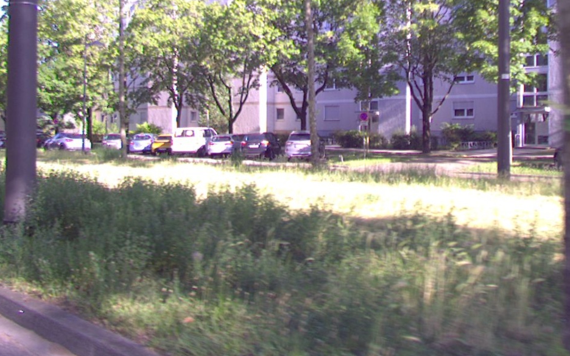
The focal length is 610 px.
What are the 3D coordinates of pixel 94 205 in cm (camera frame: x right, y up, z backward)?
(-217, -29, -744)

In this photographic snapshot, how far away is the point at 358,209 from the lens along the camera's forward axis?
10468 mm

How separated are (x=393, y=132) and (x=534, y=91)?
12.7 m

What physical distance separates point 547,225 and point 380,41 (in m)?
33.6

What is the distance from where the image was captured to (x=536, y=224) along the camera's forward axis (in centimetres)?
826

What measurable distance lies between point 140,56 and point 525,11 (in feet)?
112

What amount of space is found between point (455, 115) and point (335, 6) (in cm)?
1516

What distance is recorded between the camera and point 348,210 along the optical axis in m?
10.1

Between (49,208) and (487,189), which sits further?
(487,189)

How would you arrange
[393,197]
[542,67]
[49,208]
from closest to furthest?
[49,208]
[393,197]
[542,67]

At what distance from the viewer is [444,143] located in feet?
158

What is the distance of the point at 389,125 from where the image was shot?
164 ft

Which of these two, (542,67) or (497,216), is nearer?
(497,216)

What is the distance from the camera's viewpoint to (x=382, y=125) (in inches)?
1989

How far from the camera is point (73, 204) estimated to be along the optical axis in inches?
304

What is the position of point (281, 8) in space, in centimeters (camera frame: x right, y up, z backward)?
(-21, 1056, -3866)

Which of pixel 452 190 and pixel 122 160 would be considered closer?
pixel 452 190

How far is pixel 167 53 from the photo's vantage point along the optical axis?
49.0 meters

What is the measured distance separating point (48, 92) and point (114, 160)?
1406 inches

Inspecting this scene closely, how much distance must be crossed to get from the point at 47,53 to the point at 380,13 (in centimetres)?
3796

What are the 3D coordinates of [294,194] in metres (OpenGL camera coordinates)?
(0.23, -0.32, -12.74)

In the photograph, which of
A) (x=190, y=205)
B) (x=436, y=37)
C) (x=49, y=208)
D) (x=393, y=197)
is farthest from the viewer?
(x=436, y=37)

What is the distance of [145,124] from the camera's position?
3151 inches
